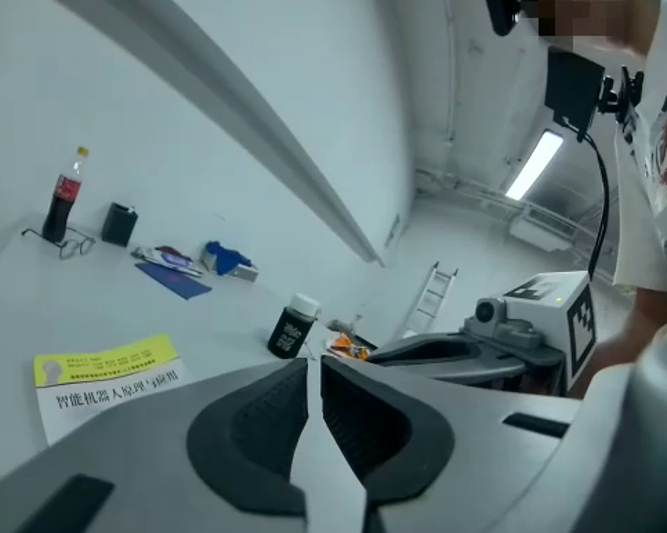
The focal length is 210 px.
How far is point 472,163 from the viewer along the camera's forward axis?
9.042ft

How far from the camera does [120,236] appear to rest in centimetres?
49.6

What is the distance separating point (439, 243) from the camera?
3.718 m

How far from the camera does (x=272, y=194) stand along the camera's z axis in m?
1.158

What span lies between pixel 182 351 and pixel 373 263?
3.341 metres

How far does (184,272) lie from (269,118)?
2.534ft

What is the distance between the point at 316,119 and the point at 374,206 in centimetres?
136.3

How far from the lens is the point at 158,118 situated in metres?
0.491

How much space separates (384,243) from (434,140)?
1664mm

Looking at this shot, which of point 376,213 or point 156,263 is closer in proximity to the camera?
point 156,263

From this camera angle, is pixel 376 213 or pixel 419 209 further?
pixel 419 209

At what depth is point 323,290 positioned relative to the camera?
233.5 cm

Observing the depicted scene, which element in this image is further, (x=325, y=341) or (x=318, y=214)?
(x=318, y=214)

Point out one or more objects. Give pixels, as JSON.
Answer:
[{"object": "book", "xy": [107, 379]}]

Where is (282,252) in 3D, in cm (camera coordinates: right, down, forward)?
(-36.4, -10.3, 145.8)

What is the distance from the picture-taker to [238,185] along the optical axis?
0.933 m

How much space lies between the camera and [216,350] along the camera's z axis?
0.388 m

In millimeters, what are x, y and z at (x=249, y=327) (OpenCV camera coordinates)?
(-240, 182, 564)
